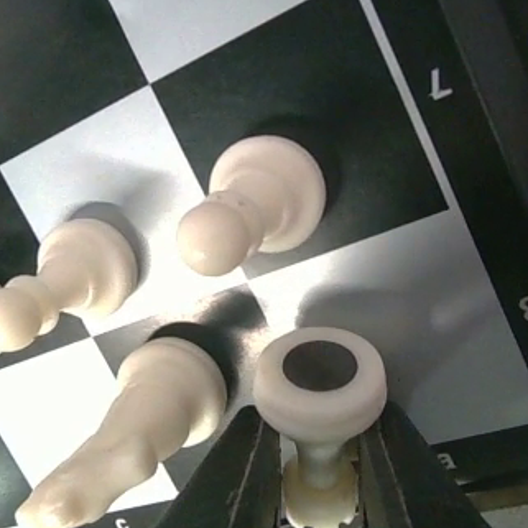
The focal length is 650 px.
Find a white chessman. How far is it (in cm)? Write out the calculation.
Location: (168, 408)
Edge pixels: (21, 505), (214, 362)
Apparent size = sqrt((214 - 21)^2 + (505 - 362)^2) = 240 px
True size: about 3.1 cm
Distance = focal length * true size / apparent size = 650 * 3.1 / 240 = 8.4 cm
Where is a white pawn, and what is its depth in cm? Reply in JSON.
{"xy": [264, 206], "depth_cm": 7.6}
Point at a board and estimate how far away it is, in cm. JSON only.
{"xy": [43, 12], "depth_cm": 9.1}
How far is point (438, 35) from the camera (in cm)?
7.7
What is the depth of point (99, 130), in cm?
9.4
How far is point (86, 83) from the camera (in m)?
0.09
